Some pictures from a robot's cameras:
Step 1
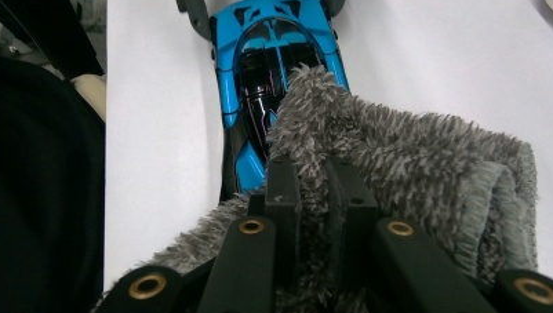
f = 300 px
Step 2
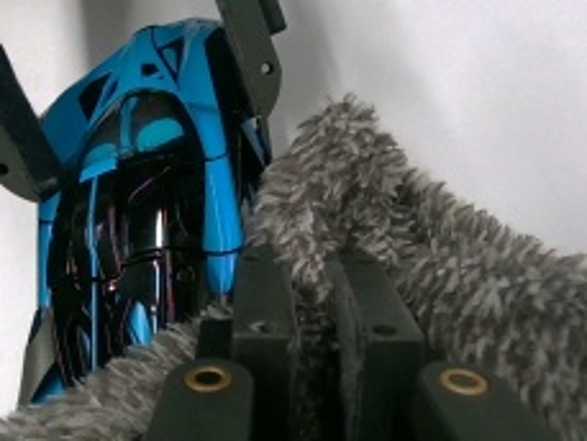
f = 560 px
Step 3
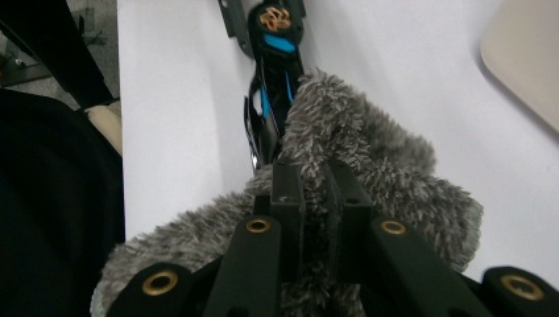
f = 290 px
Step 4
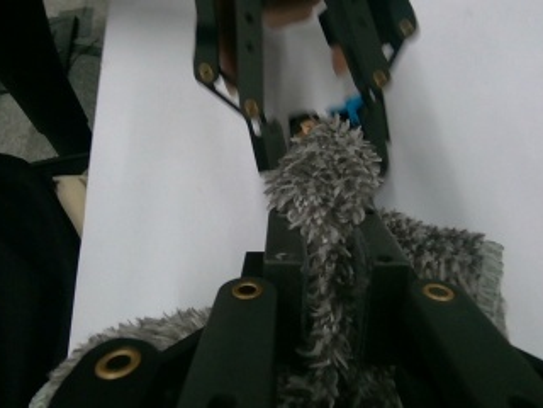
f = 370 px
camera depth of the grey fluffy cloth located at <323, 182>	0.095 meters
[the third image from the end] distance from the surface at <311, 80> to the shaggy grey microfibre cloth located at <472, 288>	0.104 meters
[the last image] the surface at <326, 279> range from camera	0.084 meters
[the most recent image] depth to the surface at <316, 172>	0.097 meters
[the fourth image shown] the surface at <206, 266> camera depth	0.192 meters
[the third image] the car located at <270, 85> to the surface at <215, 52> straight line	0.094 meters
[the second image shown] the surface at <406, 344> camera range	0.071 meters
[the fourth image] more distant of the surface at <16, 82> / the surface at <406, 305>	the surface at <16, 82>
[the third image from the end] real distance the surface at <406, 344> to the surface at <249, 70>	0.085 meters
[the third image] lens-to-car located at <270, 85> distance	0.166 meters
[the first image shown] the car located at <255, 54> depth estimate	0.151 meters
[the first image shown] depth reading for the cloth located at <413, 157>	0.097 meters
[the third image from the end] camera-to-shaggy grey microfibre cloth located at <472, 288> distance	0.096 meters
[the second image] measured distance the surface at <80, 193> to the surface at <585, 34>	0.148 meters
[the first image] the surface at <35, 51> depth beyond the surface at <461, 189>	1.065 meters
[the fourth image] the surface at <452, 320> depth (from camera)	0.061 meters
